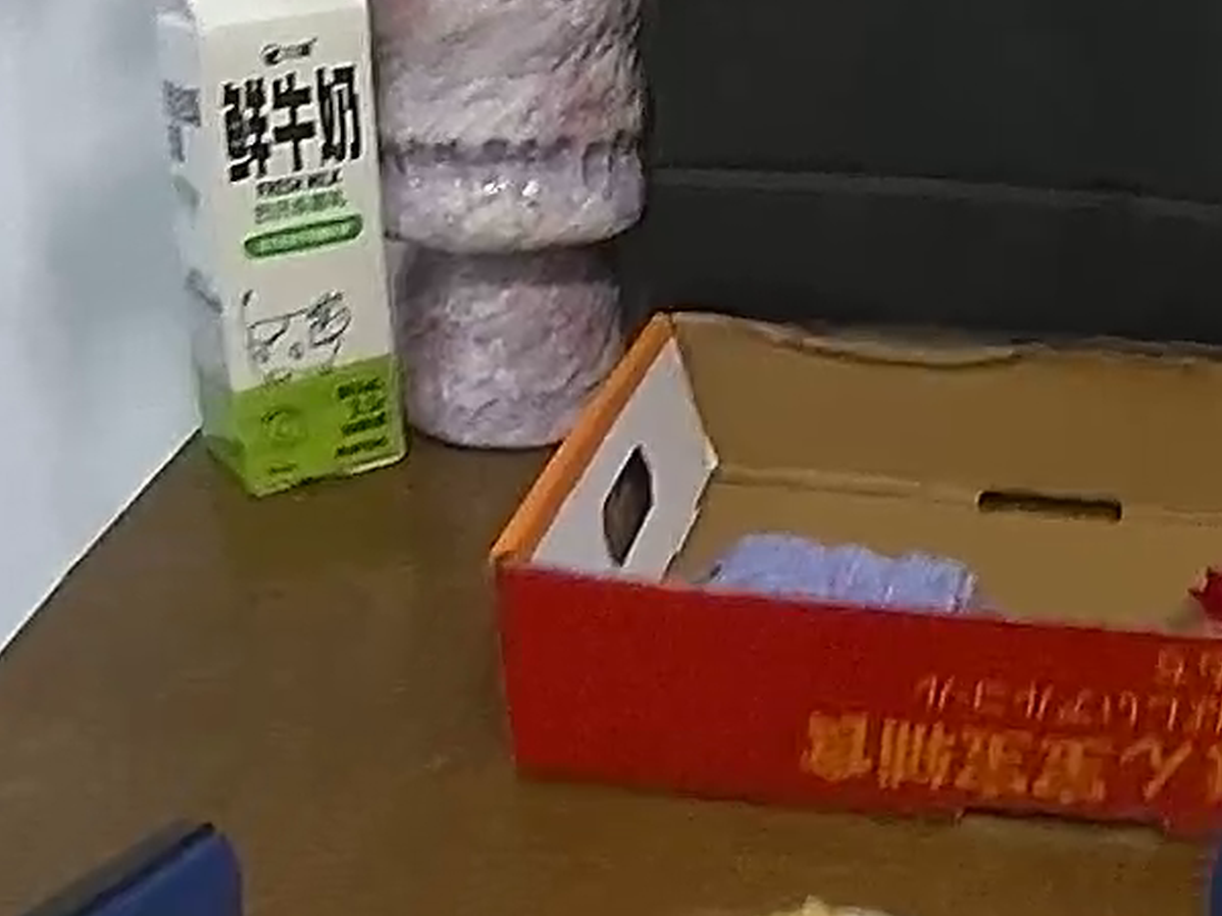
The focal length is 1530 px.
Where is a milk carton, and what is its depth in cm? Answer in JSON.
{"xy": [264, 52], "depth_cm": 55.6}
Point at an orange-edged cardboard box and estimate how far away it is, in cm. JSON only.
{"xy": [1092, 484], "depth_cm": 60.8}
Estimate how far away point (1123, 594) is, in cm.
54.9
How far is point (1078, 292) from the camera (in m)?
0.619
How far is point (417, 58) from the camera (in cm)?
59.1
